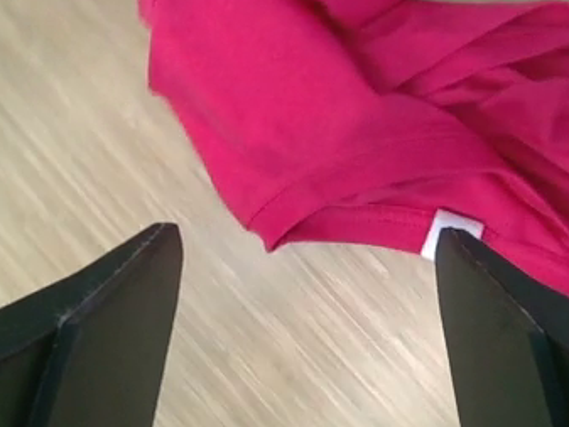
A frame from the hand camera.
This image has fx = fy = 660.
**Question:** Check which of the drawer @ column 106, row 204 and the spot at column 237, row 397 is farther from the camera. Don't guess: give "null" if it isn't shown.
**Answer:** null

**Question:** Point to the shirt, then give the depth in m. Don't guess: give "null" if it isn't shown.
**Answer:** column 331, row 63, 0.319 m

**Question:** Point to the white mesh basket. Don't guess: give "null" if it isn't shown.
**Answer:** null

